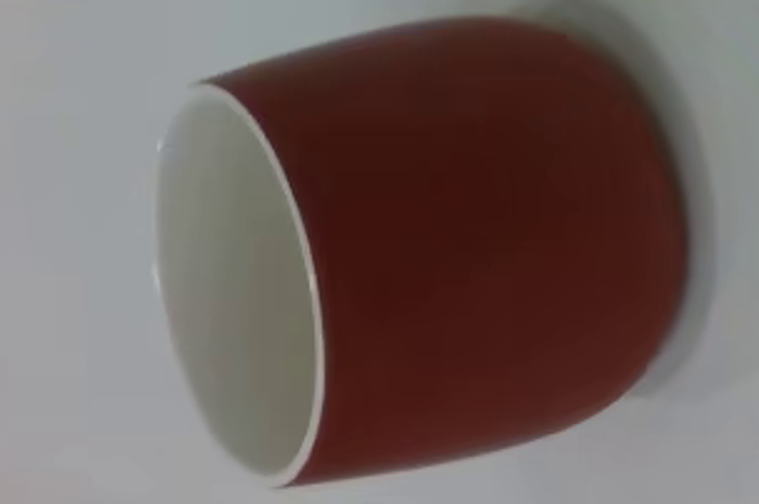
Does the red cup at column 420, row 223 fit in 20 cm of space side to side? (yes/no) Yes
